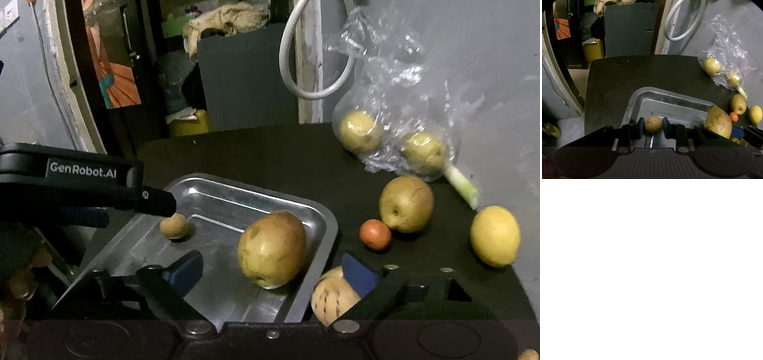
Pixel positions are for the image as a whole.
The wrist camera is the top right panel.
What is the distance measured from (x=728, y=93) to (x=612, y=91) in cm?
34.0

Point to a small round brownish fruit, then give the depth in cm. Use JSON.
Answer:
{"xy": [653, 124], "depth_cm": 14.6}

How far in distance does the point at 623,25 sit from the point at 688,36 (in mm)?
550

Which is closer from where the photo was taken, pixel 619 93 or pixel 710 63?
pixel 619 93

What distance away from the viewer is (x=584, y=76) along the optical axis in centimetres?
112.9

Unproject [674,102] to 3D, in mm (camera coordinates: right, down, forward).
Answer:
(41, 15, 204)

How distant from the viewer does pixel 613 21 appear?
623 mm

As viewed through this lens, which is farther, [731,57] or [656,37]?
[656,37]

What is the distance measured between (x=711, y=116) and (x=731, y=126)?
0.04m

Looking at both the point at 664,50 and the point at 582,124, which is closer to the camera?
the point at 664,50

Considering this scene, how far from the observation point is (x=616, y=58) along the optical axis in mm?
266

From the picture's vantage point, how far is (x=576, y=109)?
0.75m

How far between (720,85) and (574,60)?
5.224 ft

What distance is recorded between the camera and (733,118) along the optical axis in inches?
7.36

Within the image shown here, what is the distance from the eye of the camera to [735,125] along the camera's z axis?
20.0cm

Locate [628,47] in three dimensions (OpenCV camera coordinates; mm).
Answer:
(-238, -460, 884)

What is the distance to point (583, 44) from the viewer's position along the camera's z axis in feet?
3.20

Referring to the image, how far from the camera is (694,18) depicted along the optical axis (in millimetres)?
391
